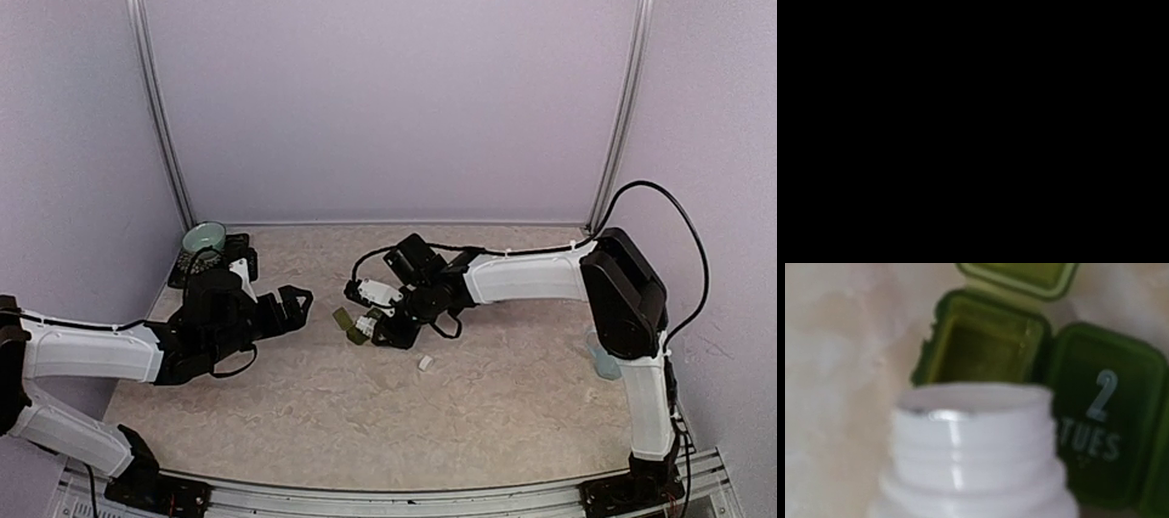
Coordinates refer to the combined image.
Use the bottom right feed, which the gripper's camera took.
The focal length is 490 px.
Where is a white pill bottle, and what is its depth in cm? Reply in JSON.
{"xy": [973, 498], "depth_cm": 6.1}
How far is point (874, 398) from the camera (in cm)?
13.4
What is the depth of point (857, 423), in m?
0.133
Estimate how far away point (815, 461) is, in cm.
13.1
